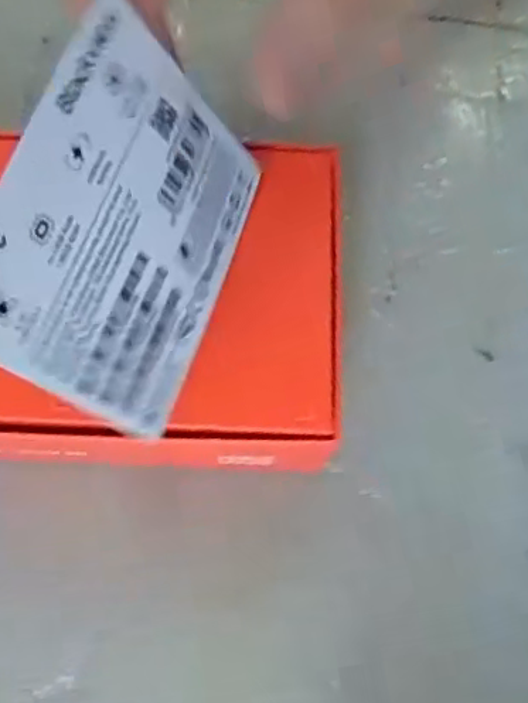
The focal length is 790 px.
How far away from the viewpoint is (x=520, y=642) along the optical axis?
0.251m

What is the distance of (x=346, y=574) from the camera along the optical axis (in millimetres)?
258

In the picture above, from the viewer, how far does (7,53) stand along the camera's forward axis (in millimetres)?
315

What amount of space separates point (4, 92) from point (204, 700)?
0.242 metres

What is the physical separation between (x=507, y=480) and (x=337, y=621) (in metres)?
0.073

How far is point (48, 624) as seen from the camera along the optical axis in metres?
0.250

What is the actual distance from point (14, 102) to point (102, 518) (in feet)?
0.574

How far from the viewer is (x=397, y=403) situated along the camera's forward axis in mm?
276

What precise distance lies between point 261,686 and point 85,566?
0.067 meters

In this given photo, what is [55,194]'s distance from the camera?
158mm

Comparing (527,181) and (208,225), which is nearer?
(208,225)

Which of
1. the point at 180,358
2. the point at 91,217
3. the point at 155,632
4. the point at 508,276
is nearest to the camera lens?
the point at 91,217

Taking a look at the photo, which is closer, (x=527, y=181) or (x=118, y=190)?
(x=118, y=190)

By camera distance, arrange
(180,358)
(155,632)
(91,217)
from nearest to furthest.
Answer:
(91,217) < (180,358) < (155,632)

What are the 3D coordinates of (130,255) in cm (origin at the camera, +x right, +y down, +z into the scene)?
(-3.0, -2.2, 17.7)

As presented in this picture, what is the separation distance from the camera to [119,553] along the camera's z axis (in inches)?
10.14

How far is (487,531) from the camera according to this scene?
0.265 meters

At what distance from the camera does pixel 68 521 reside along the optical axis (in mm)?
260

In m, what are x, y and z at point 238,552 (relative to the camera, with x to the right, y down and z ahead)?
(-0.008, 0.066, 0.260)

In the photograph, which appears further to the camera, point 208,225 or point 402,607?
point 402,607

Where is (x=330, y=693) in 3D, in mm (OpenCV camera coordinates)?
(20, 105, 247)
